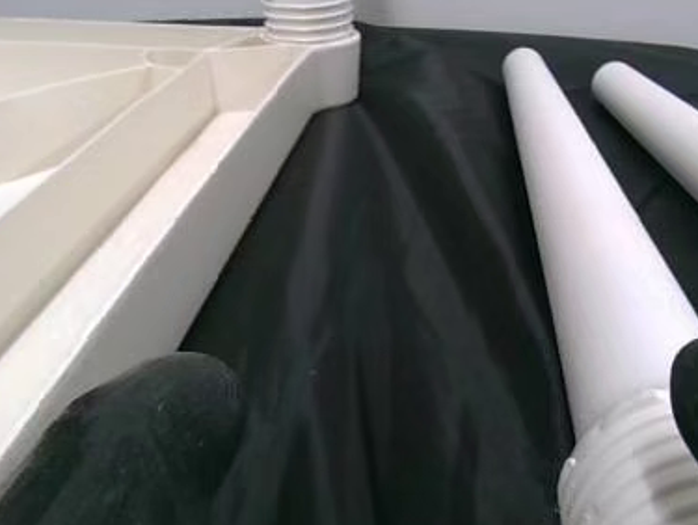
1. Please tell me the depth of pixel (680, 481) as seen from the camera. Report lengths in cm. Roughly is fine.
10
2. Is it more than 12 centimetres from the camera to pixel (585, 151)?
Yep.
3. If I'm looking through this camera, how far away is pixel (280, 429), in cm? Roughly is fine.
17
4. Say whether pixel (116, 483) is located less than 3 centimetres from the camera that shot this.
Nope.
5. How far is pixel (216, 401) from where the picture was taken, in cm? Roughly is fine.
9
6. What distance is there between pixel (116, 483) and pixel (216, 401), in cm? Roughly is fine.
2
